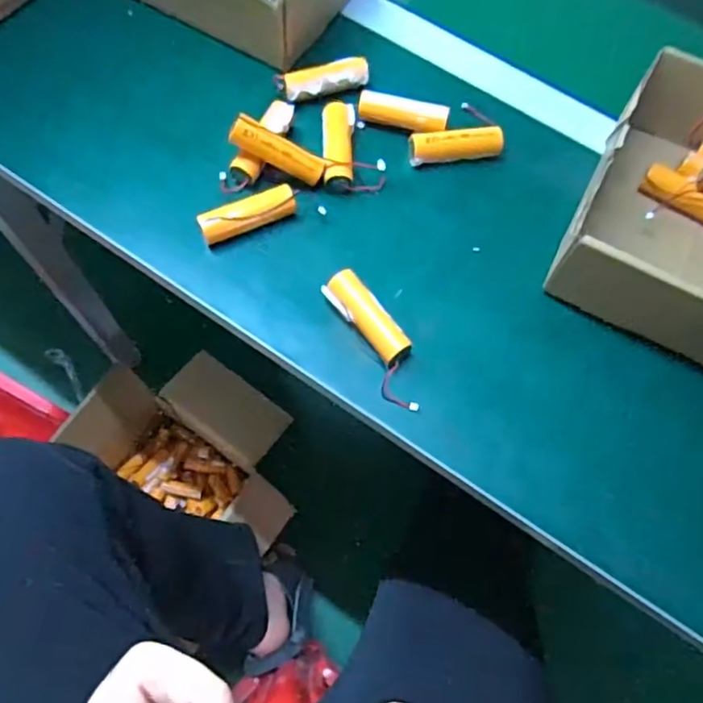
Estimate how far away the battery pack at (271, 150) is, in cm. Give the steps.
Edges: (231, 126), (321, 178)
Actual size ≈ 7.6 cm
Size in pixels = sqrt((321 - 231)^2 + (178 - 126)^2) = 104 px
Focal length ≈ 610 px
Depth = focal length * actual size / size in pixels = 610 * 7.6 / 104 = 44.6 cm
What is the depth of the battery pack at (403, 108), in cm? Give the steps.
Edges: (357, 104), (447, 123)
Actual size ≈ 7.3 cm
Size in pixels = sqrt((447 - 357)^2 + (123 - 104)^2) = 92 px
Depth = focal length * actual size / size in pixels = 610 * 7.3 / 92 = 48.4 cm
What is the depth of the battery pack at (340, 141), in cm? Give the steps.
Edges: (338, 101), (338, 192)
Actual size ≈ 7.1 cm
Size in pixels = 192 - 101 = 91 px
Depth = focal length * actual size / size in pixels = 610 * 7.1 / 91 = 47.6 cm
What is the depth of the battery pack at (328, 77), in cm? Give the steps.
Edges: (278, 89), (368, 69)
Actual size ≈ 7.6 cm
Size in pixels = sqrt((368 - 278)^2 + (89 - 69)^2) = 92 px
Depth = focal length * actual size / size in pixels = 610 * 7.6 / 92 = 50.4 cm
